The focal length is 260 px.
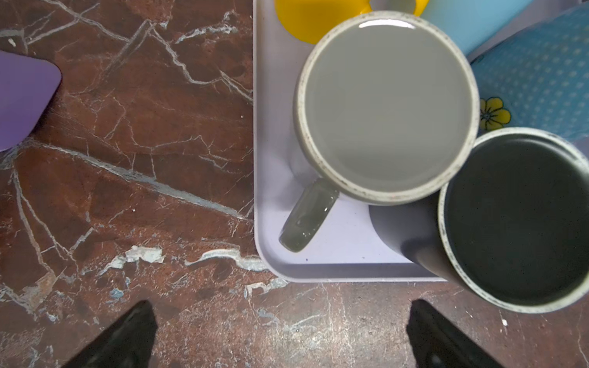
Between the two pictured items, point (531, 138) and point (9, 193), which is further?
point (9, 193)

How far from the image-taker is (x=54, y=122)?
0.215 metres

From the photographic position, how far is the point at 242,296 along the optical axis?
219mm

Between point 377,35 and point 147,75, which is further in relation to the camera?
point 147,75

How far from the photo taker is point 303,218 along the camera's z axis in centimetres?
13.6

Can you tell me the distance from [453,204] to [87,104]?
28.1cm

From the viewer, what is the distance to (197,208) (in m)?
0.219

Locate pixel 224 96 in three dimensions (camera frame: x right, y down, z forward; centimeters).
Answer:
(-6.1, -7.2, 22.1)

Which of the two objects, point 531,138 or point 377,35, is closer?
point 377,35

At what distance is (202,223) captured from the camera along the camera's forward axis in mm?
219

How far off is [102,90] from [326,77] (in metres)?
0.216

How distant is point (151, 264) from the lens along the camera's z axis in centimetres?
21.6

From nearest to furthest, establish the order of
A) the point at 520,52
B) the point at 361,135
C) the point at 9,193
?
1. the point at 361,135
2. the point at 520,52
3. the point at 9,193

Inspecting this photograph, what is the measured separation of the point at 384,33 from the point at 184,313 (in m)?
0.231

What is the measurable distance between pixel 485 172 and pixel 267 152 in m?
0.148

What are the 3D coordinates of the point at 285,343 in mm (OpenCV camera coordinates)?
(-8, 120, 220)

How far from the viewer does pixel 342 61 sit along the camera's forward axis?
10.8 cm

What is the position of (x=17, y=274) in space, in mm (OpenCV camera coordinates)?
(-233, 70, 212)

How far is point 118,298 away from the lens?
0.705 ft

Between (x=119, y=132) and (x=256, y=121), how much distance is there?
0.398ft

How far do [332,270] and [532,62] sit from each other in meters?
0.184

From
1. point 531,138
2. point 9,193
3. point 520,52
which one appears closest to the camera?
point 531,138

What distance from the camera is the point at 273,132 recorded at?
0.727 ft
